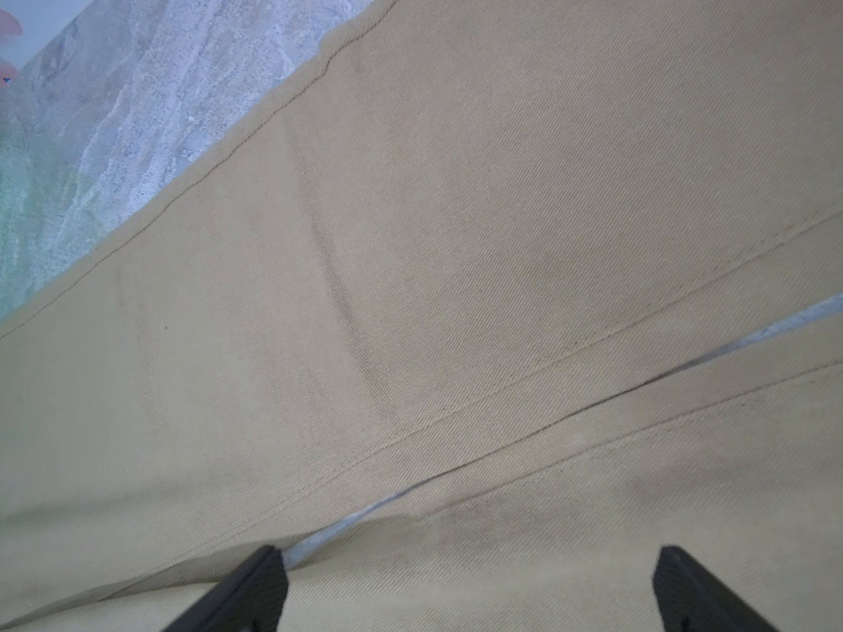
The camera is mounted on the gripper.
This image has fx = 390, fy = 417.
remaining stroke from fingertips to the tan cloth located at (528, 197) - 5 inches
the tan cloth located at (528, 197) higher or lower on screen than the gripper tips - higher
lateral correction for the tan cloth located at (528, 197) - right
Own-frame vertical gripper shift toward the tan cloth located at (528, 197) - up
